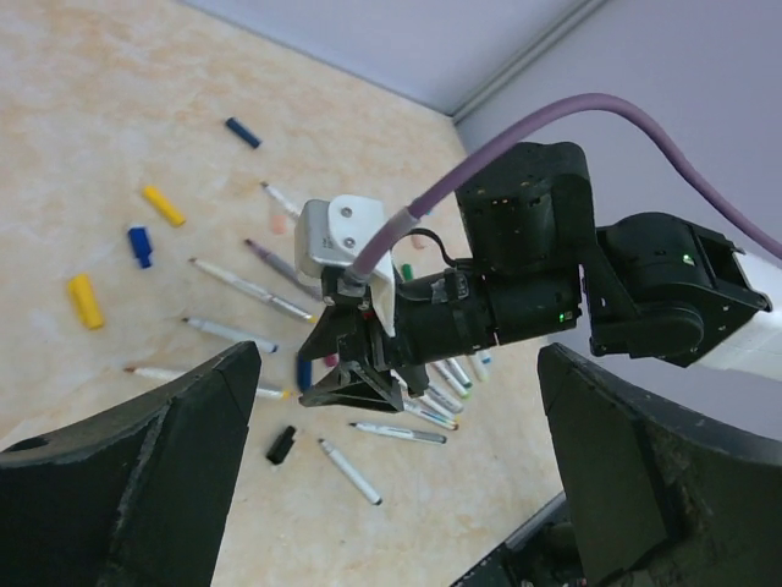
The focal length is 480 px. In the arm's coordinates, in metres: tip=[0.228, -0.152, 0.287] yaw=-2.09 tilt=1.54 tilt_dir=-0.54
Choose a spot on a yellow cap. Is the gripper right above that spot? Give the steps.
Yellow cap: at (80, 287)
Going straight down, the gripper lands at: (133, 514)
Gap right in the picture ≈ -0.088 m
Gap up in the picture ≈ 0.138 m
Picture right, in the arm's axes = (cos(yaw), sin(yaw)) = (cos(-2.09), sin(-2.09)) = (-0.496, -0.868)
Picture up, in the arm's axes = (-sin(yaw), cos(yaw)) = (0.868, -0.496)
Move = gap right × picture right + gap up × picture up = -0.088 × (-0.496, -0.868) + 0.138 × (0.868, -0.496) = (0.163, 0.008) m
Target = tip + move = (0.228, -0.152) + (0.163, 0.008) = (0.391, -0.144) m
Length of the move = √(0.163² + 0.008²) = 0.163 m
Lined up (within 0.02 m)? 0.163 ≥ 0.02, so no
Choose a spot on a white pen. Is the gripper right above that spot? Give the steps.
White pen: at (332, 453)
Going straight down, the gripper lands at: (133, 514)
Gap right in the picture ≈ 0.151 m
Gap up in the picture ≈ 0.078 m
Picture right, in the arm's axes = (cos(yaw), sin(yaw)) = (cos(-2.09), sin(-2.09)) = (-0.496, -0.868)
Picture up, in the arm's axes = (-sin(yaw), cos(yaw)) = (0.868, -0.496)
Move = gap right × picture right + gap up × picture up = 0.151 × (-0.496, -0.868) + 0.078 × (0.868, -0.496) = (-0.007, -0.170) m
Target = tip + move = (0.228, -0.152) + (-0.007, -0.170) = (0.221, -0.322) m
Length of the move = √((-0.007)² + (-0.170)²) = 0.170 m
Lined up (within 0.02 m)? 0.170 ≥ 0.02, so no
